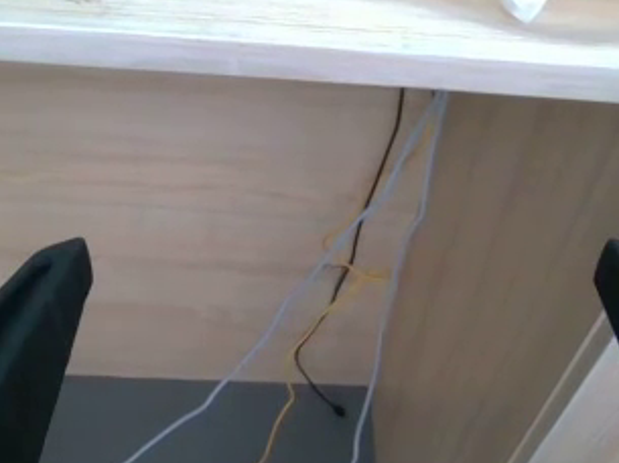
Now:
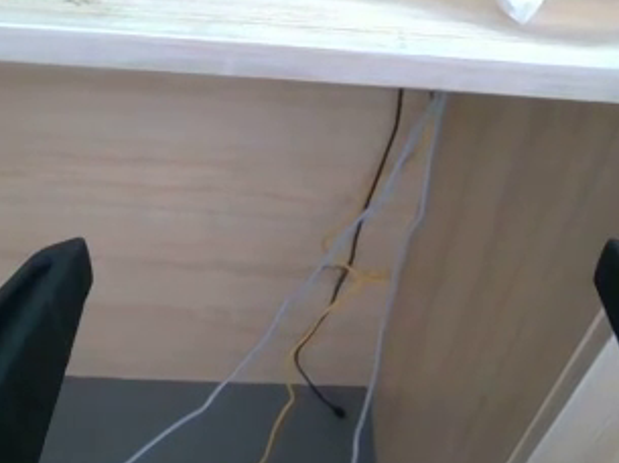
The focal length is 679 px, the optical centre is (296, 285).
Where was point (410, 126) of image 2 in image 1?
[412, 126]
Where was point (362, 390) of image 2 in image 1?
[362, 390]
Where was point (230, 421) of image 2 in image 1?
[230, 420]
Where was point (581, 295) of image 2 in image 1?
[582, 296]
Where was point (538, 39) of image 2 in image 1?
[542, 39]
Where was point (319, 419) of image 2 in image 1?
[320, 418]
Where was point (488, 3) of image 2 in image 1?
[492, 1]
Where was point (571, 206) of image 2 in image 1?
[573, 206]
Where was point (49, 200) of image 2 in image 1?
[49, 198]
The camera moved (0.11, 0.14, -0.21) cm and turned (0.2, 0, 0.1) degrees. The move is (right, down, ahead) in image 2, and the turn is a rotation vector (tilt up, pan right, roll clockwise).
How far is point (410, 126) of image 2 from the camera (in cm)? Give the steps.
Match in image 1: (412, 126)
Lens distortion: small
With the camera's turn undone = (412, 126) rotated by (-0.2, 0, -0.1) degrees = (412, 128)
Parallax in x = 412 - 410 = 2 px, too small to triangulate
Depth ~ 89.0 cm
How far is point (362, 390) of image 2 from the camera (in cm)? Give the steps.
Match in image 1: (362, 390)
Lens distortion: small
With the camera's turn undone = (362, 390) rotated by (-0.2, 0, -0.1) degrees = (362, 392)
Parallax in y = 392 - 390 = 2 px, too small to triangulate
Depth ~ 128.9 cm
